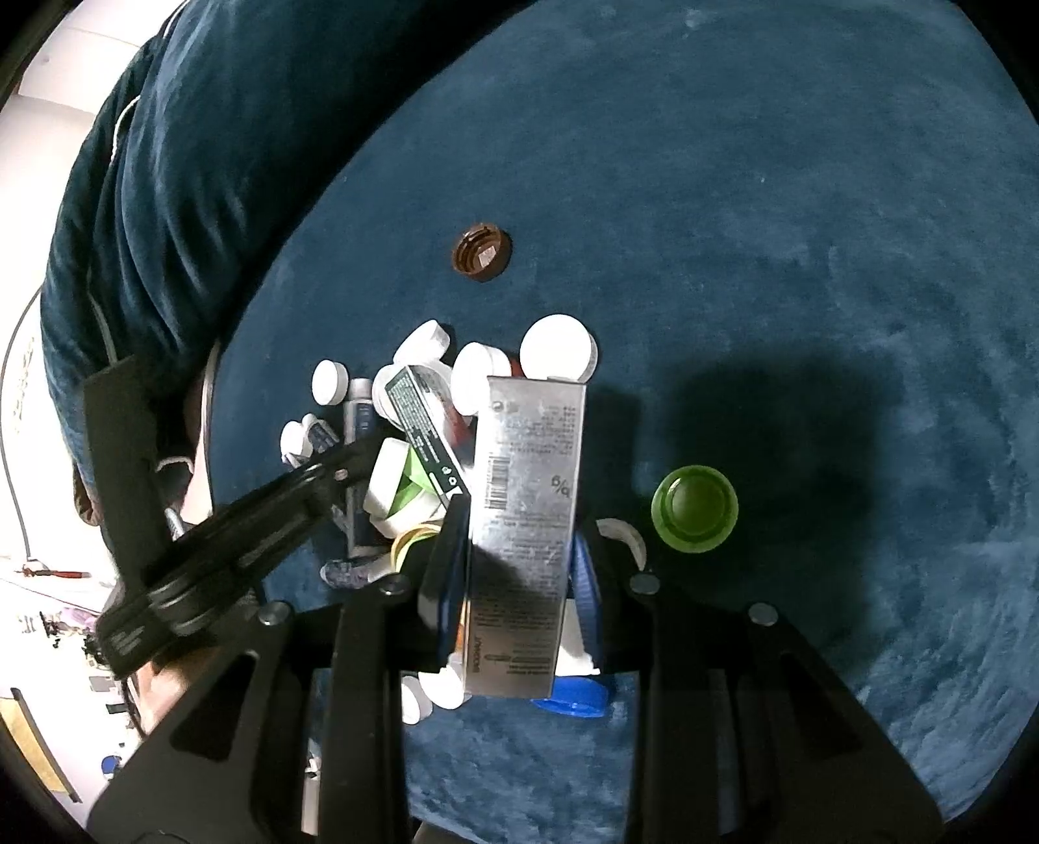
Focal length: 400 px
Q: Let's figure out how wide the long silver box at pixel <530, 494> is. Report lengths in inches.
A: 1.1 inches.
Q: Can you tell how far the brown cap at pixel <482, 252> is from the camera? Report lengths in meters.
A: 0.197 meters.
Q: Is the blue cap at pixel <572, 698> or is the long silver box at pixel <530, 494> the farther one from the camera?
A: The blue cap.
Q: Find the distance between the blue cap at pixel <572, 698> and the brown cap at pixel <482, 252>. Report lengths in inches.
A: 8.5 inches.
